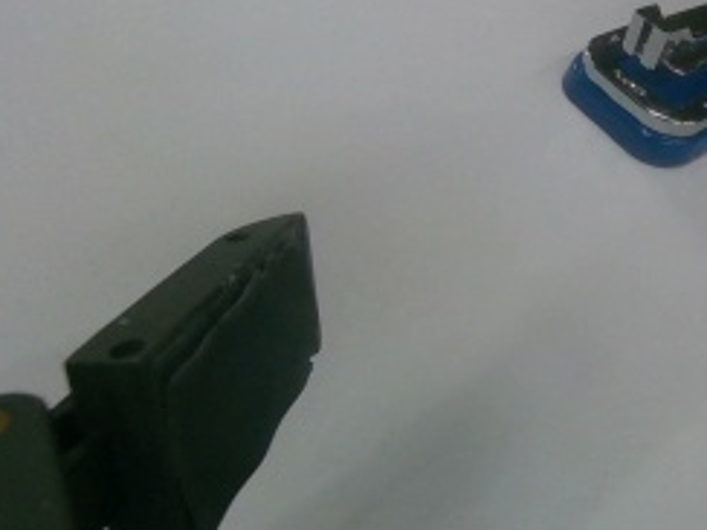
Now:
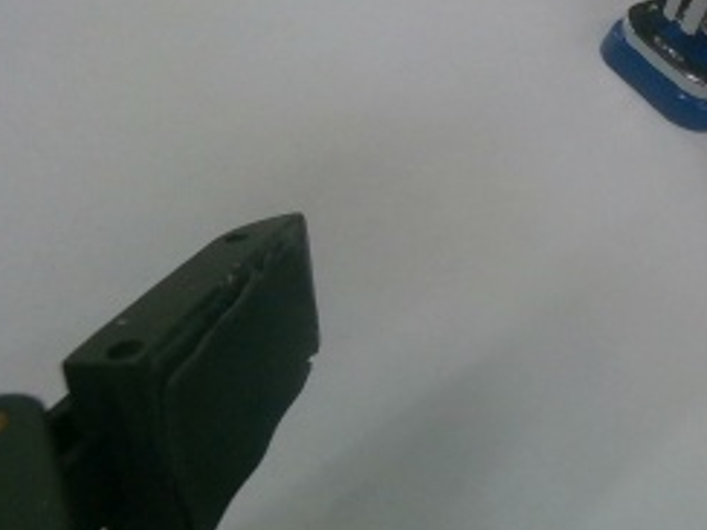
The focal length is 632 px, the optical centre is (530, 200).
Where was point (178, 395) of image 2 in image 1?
on the gripper
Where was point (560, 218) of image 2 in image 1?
[518, 268]
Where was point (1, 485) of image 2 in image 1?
on the gripper
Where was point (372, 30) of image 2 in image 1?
[324, 73]
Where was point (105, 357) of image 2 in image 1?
on the gripper
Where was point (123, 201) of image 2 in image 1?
[51, 270]
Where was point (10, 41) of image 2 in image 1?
out of view
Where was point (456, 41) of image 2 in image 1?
[412, 82]
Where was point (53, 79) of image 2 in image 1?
out of view
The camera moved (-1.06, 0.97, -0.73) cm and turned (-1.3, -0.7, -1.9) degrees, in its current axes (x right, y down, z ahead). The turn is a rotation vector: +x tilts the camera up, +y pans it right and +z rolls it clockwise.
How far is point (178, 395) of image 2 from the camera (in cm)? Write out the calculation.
Match in image 1: it moves with the camera, so can't triangulate
Depth by eye ~ 6.2 cm
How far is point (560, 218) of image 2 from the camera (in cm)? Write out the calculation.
Match in image 1: (518, 268)
Lens distortion: small
Without the rotation = (518, 268) rotated by (1.3, 0.7, 1.9) degrees = (524, 253)
Parallax in x = 524 - 560 = -36 px
Pixels from centre = 524 - 530 = -6 px
Depth = (focal length * move right - pixels from centre * move ahead) / parallax = (632 * (-1.06) - (-6) * (-0.73)) / (-36) = (-669.92 - 4.38) / (-36) = -674.3 / (-36) = 18.7 cm
